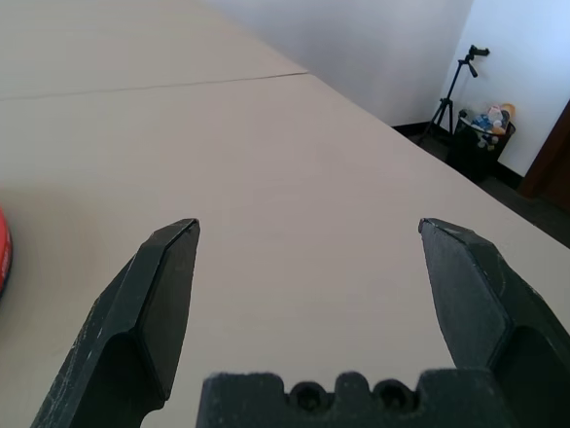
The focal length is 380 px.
[request] Who's closer to the camera, the point at (261,314) or the point at (363,233)?
[reply] The point at (261,314)
[request] For my depth test, please say which of the point at (379,71) and the point at (30,244) is the farther object.
[reply] The point at (379,71)
[request] Estimate, in the real 3D scene, the distance from the point at (261,314) to the point at (536,342). [centimetres]
[reply] 14.0 centimeters
